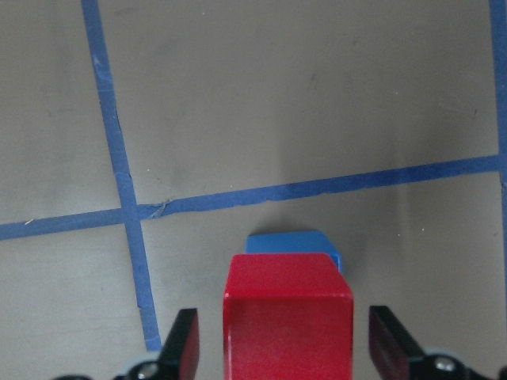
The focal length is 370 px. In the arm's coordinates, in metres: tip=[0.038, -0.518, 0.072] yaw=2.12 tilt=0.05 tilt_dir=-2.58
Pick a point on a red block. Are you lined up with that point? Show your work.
Red block: pixel (287, 317)
Spot straight below the gripper: (282, 322)
Gap right in the picture ≈ 0.001 m
Gap up in the picture ≈ 0.011 m
Picture right, in the arm's axes = (cos(yaw), sin(yaw)) = (cos(2.12), sin(2.12)) = (-0.522, 0.853)
Picture up, in the arm's axes = (-sin(yaw), cos(yaw)) = (-0.853, -0.522)
Move = gap right * picture right + gap up * picture up = 0.001 * (-0.522, 0.853) + 0.011 * (-0.853, -0.522) = (-0.010, -0.005) m
Target = tip + move = (0.038, -0.518) + (-0.010, -0.005) = (0.028, -0.523) m
Distance to move = sqrt((-0.010)^2 + (-0.005)^2) = 0.011 m
Lined up (within 0.02 m)? 0.011 < 0.02, so yes
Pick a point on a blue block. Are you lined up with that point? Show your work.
Blue block: pixel (292, 241)
Spot straight below the gripper: (282, 322)
Gap right in the picture ≈ 0.010 m
Gap up in the picture ≈ 0.024 m
Picture right, in the arm's axes = (cos(yaw), sin(yaw)) = (cos(2.12), sin(2.12)) = (-0.522, 0.853)
Picture up, in the arm's axes = (-sin(yaw), cos(yaw)) = (-0.853, -0.522)
Move = gap right * picture right + gap up * picture up = 0.010 * (-0.522, 0.853) + 0.024 * (-0.853, -0.522) = (-0.026, -0.004) m
Target = tip + move = (0.038, -0.518) + (-0.026, -0.004) = (0.012, -0.522) m
Distance to move = sqrt((-0.026)^2 + (-0.004)^2) = 0.026 m
Lined up (within 0.02 m)? 0.026 >= 0.02, so no
